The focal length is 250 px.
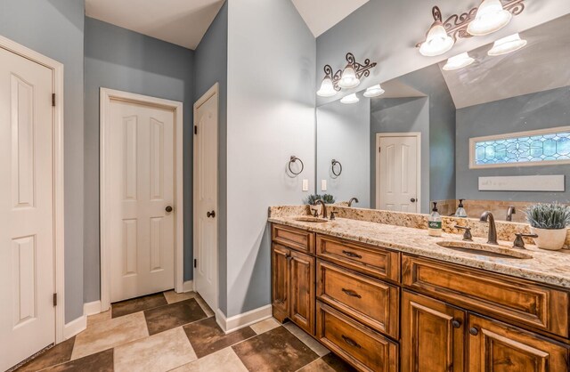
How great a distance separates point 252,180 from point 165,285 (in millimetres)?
1680

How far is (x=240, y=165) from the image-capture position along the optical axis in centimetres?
214

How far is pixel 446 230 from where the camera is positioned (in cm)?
168

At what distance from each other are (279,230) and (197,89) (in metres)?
1.80

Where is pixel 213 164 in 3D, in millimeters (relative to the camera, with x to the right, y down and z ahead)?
(-663, -202, 2352)

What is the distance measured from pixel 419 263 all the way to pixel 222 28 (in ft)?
7.60

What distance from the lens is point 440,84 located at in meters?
1.75

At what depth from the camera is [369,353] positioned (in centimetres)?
146

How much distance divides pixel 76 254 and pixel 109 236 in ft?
1.53

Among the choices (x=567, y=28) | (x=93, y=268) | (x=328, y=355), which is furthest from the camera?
(x=93, y=268)

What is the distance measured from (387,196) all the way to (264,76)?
4.92 feet

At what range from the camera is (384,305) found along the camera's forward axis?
139cm

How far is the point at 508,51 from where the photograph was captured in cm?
144

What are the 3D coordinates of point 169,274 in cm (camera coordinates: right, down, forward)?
(-130, 100, 286)

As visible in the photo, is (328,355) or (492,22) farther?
(328,355)

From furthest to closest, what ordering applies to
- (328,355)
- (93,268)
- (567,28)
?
(93,268) > (328,355) > (567,28)

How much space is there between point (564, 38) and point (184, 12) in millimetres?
2653

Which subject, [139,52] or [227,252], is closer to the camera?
[227,252]

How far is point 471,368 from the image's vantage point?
1.06 metres

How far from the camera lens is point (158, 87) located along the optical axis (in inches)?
107

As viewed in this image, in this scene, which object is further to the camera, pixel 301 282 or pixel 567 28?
pixel 301 282

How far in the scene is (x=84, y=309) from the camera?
2.26 metres

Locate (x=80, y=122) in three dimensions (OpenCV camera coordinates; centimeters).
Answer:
(-167, -52, 207)
